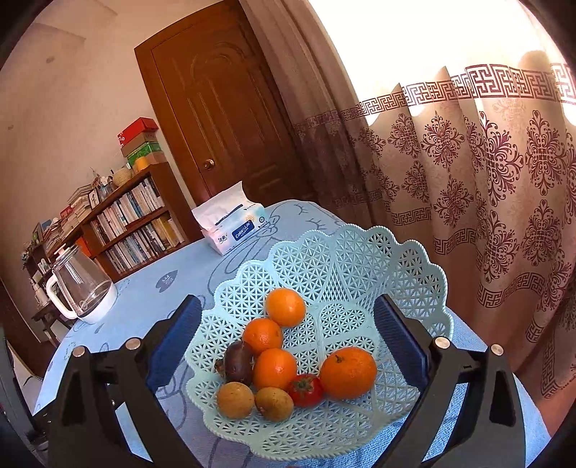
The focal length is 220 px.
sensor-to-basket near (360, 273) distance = 21.4 cm
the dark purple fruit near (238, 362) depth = 14.0 cm
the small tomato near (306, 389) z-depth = 12.4 cm
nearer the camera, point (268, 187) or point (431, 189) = point (431, 189)
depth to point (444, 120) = 36.1 cm
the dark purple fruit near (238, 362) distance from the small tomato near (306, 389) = 5.3 cm
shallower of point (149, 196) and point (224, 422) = point (224, 422)
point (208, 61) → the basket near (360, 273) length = 153.8 cm
